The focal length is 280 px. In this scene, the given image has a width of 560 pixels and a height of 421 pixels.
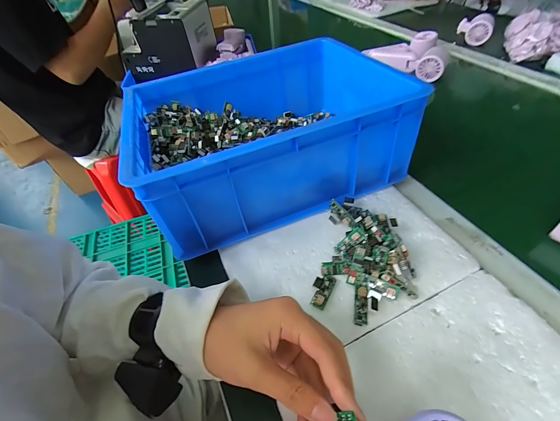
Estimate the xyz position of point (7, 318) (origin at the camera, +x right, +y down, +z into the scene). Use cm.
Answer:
(-19.9, 7.9, 20.7)

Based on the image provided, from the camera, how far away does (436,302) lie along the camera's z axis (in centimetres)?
28.2

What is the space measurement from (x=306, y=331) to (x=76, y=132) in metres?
0.982

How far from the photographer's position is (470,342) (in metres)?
0.255

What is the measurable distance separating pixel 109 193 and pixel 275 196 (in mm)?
938

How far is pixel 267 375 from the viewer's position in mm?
203

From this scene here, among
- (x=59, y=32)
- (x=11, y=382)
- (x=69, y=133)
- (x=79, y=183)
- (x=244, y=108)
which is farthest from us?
(x=79, y=183)

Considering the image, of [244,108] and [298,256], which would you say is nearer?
[298,256]

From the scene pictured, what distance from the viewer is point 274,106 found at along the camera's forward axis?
1.687ft

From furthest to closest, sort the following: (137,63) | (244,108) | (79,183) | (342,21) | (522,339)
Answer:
(79,183) > (342,21) > (137,63) > (244,108) > (522,339)

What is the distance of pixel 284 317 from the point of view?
0.220 meters

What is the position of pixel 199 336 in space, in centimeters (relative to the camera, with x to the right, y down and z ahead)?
(-6.3, 9.8, 22.0)

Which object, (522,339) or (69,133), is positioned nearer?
(522,339)

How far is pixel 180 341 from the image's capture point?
230 millimetres

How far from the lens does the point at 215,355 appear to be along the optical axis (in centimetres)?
21.0

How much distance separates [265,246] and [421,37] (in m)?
0.624

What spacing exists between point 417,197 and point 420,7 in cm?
87.2

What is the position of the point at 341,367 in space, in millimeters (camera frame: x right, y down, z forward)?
(44, 112, 202)

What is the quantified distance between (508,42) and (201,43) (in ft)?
2.258

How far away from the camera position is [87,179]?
4.575ft

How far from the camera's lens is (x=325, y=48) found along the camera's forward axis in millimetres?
460

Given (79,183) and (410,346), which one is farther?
(79,183)

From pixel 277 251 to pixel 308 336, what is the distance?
13.7cm
